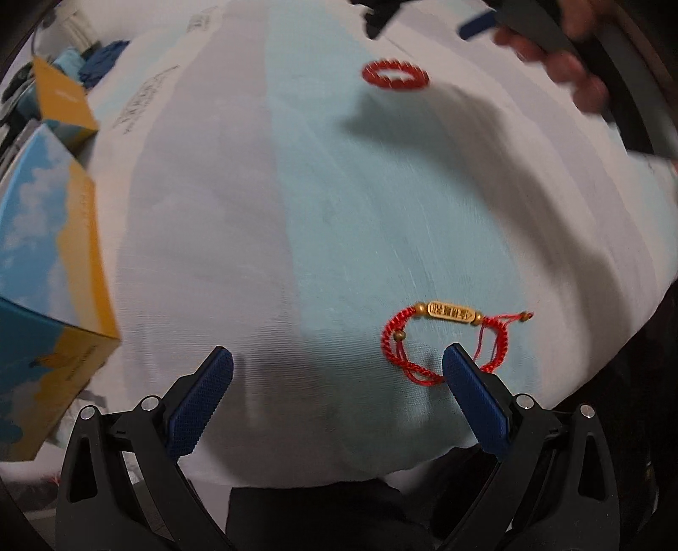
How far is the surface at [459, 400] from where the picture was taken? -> 91mm
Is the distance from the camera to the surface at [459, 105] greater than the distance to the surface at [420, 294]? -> yes
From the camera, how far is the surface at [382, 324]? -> 137mm
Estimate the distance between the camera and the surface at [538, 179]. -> 171mm
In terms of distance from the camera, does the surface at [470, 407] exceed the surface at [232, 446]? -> no
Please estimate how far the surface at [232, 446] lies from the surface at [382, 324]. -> 114mm
